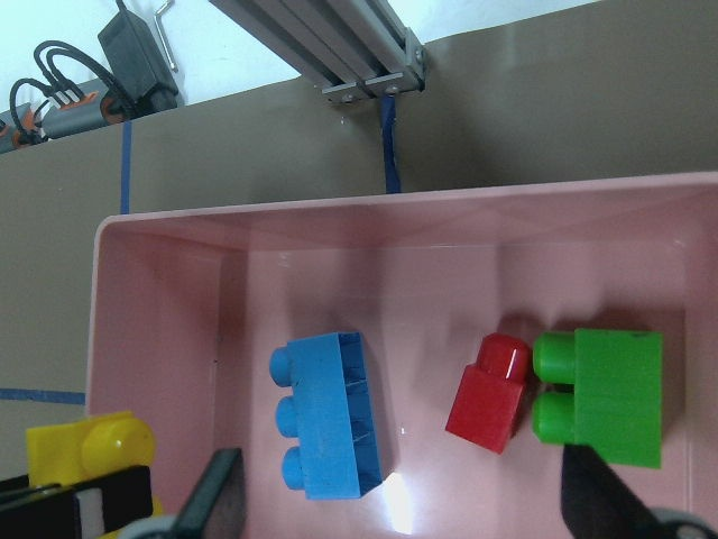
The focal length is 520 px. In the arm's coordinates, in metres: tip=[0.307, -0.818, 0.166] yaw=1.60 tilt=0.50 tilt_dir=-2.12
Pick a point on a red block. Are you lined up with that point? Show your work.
Red block: at (482, 418)
Where the gripper would land: (487, 413)
Gap right in the picture ≈ -0.002 m
Gap up in the picture ≈ -0.002 m
Picture right, in the arm's axes = (cos(yaw), sin(yaw)) = (cos(1.60), sin(1.60)) = (-0.029, 1.000)
Picture up, in the arm's axes = (-sin(yaw), cos(yaw)) = (-1.000, -0.029)
Move = gap right × picture right + gap up × picture up = -0.002 × (-0.029, 1.000) + (-0.002) × (-1.000, -0.029) = (0.002, -0.002) m
Target = tip + move = (0.307, -0.818) + (0.002, -0.002) = (0.309, -0.820) m
Distance to move = √(0.002² + (-0.002)²) = 0.003 m
Lined up (within 0.02 m)? 0.003 < 0.02, so yes
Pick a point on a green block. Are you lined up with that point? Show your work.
Green block: at (611, 367)
Where the gripper would land: (487, 413)
Gap right in the picture ≈ 0.062 m
Gap up in the picture ≈ 0.024 m
Picture right, in the arm's axes = (cos(yaw), sin(yaw)) = (cos(1.60), sin(1.60)) = (-0.029, 1.000)
Picture up, in the arm's axes = (-sin(yaw), cos(yaw)) = (-1.000, -0.029)
Move = gap right × picture right + gap up × picture up = 0.062 × (-0.029, 1.000) + 0.024 × (-1.000, -0.029) = (-0.026, 0.061) m
Target = tip + move = (0.307, -0.818) + (-0.026, 0.061) = (0.281, -0.757) m
Distance to move = √((-0.026)² + 0.061²) = 0.066 m
Lined up (within 0.02 m)? 0.066 ≥ 0.02, so no
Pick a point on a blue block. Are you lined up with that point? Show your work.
Blue block: at (332, 465)
Where the gripper would land: (487, 413)
Gap right in the picture ≈ -0.089 m
Gap up in the picture ≈ -0.030 m
Picture right, in the arm's axes = (cos(yaw), sin(yaw)) = (cos(1.60), sin(1.60)) = (-0.029, 1.000)
Picture up, in the arm's axes = (-sin(yaw), cos(yaw)) = (-1.000, -0.029)
Move = gap right × picture right + gap up × picture up = -0.089 × (-0.029, 1.000) + (-0.030) × (-1.000, -0.029) = (0.033, -0.088) m
Target = tip + move = (0.307, -0.818) + (0.033, -0.088) = (0.340, -0.906) m
Distance to move = √(0.033² + (-0.088)²) = 0.094 m
Lined up (within 0.02 m)? 0.094 ≥ 0.02, so no
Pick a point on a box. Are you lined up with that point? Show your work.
Box: at (200, 291)
Where the gripper would land: (487, 413)
Gap right in the picture ≈ -0.198 m
Gap up in the picture ≈ 0.079 m
Picture right, in the arm's axes = (cos(yaw), sin(yaw)) = (cos(1.60), sin(1.60)) = (-0.029, 1.000)
Picture up, in the arm's axes = (-sin(yaw), cos(yaw)) = (-1.000, -0.029)
Move = gap right × picture right + gap up × picture up = -0.198 × (-0.029, 1.000) + 0.079 × (-1.000, -0.029) = (-0.073, -0.200) m
Target = tip + move = (0.307, -0.818) + (-0.073, -0.200) = (0.234, -1.018) m
Distance to move = √((-0.073)² + (-0.200)²) = 0.213 m
Lined up (within 0.02 m)? 0.213 ≥ 0.02, so no
